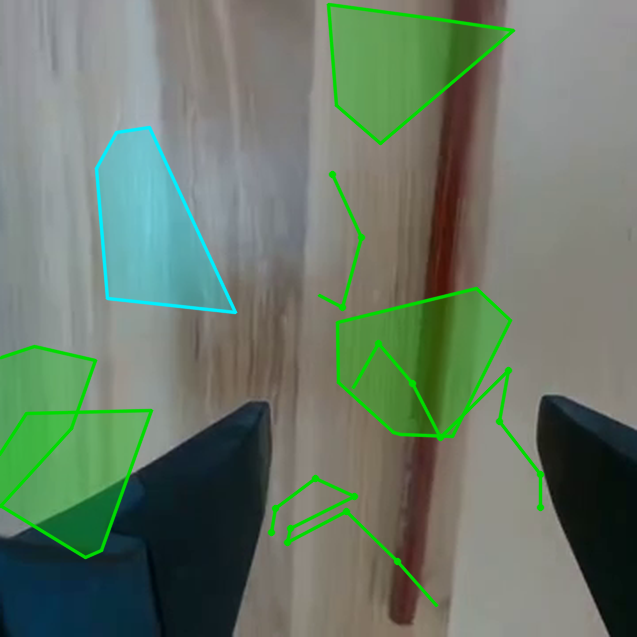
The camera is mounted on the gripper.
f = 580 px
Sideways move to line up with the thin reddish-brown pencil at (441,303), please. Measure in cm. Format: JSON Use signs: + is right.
{"right_cm": 1.3}
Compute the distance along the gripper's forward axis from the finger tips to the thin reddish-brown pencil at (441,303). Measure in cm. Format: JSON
{"result_cm": 4.0}
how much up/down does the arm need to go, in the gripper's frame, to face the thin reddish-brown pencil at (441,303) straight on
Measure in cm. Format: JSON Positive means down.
{"down_cm": -1.1}
